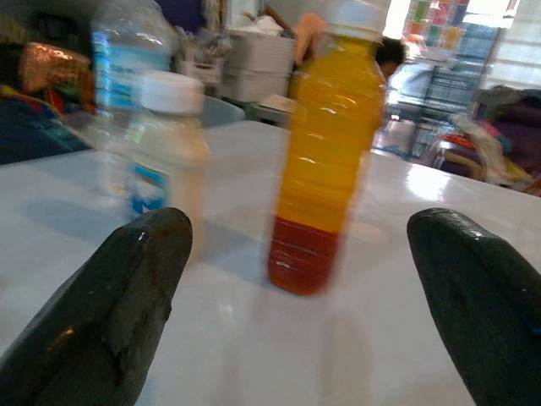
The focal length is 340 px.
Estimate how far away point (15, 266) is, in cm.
23.7
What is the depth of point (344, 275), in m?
0.290
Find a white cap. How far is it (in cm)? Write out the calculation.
Pixel: (173, 93)
Edge pixels: (140, 90), (203, 96)
Apparent size = sqrt((203 - 140)^2 + (96 - 90)^2) = 63 px
True size: about 3.9 cm
Depth = focal length * true size / apparent size = 340 * 3.9 / 63 = 21.0 cm
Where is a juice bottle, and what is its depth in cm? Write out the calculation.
Pixel: (336, 117)
Edge pixels: (291, 138), (368, 151)
Apparent size = sqrt((368 - 291)^2 + (151 - 138)^2) = 78 px
True size: about 5.1 cm
Depth = focal length * true size / apparent size = 340 * 5.1 / 78 = 22.2 cm
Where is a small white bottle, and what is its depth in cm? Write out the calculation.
Pixel: (170, 152)
Edge pixels: (132, 164), (207, 164)
Apparent size = 207 - 132 = 75 px
True size: about 5.1 cm
Depth = focal length * true size / apparent size = 340 * 5.1 / 75 = 23.1 cm
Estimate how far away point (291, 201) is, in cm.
23.5
